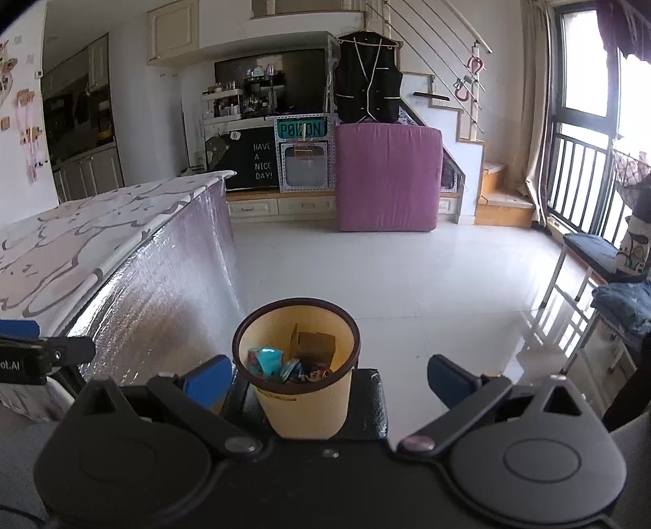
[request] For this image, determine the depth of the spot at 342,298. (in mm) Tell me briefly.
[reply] The camera is separated from the spot at 342,298 by 1537 mm.
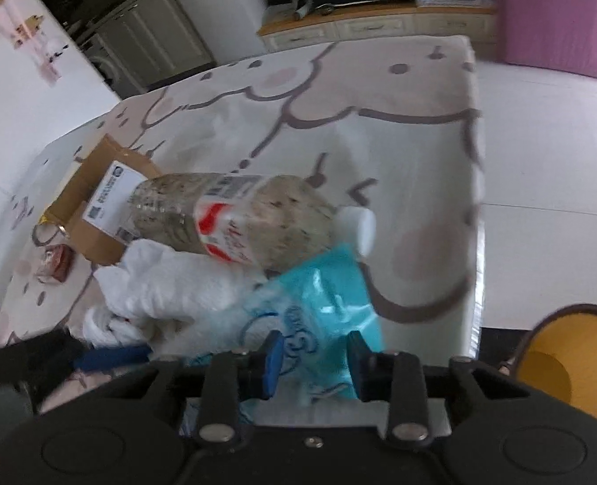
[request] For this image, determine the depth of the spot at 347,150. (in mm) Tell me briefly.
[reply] The camera is separated from the spot at 347,150 by 302 mm.
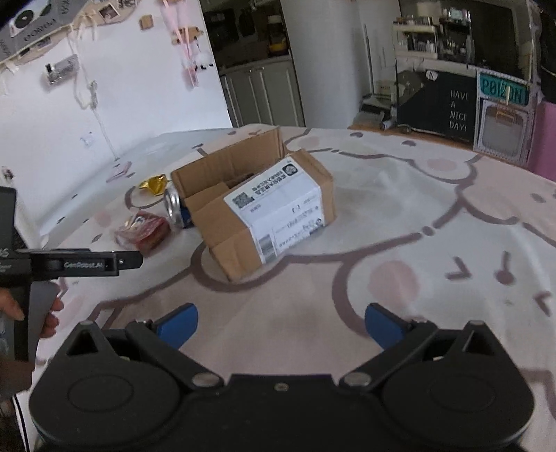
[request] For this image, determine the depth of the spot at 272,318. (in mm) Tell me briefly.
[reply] The camera is separated from the spot at 272,318 by 194 mm.
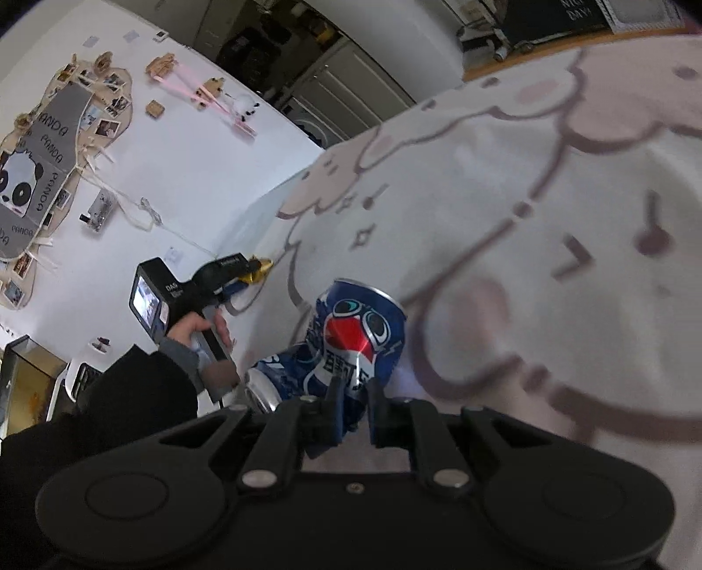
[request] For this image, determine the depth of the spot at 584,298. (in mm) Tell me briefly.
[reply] The camera is separated from the spot at 584,298 by 133 mm.
